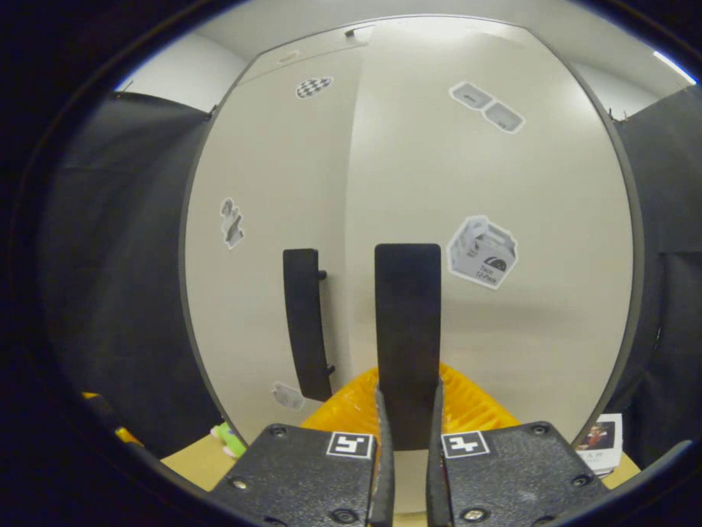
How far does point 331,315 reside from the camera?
0.705ft

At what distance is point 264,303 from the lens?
0.239 metres

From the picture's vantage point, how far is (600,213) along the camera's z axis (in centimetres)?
10.3

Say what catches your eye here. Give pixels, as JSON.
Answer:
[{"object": "small printed box", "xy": [599, 438]}]

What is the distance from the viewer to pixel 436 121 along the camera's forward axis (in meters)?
0.138

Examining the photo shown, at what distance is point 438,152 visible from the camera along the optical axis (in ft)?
0.456

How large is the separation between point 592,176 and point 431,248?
0.152 meters

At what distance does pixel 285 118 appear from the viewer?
0.765ft

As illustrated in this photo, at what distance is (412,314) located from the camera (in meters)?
0.105

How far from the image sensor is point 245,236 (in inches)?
9.61

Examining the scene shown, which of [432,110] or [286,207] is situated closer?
[432,110]

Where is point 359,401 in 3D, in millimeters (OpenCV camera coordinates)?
(0, 69, 95)

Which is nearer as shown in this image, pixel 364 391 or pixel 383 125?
pixel 364 391

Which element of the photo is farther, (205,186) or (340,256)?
(205,186)

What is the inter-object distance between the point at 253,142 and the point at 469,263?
10.89 inches

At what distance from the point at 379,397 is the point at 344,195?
0.175 metres

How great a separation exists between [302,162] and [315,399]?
9.70 inches

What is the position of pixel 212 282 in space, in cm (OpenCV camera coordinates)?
(-17.0, 2.3, 26.5)
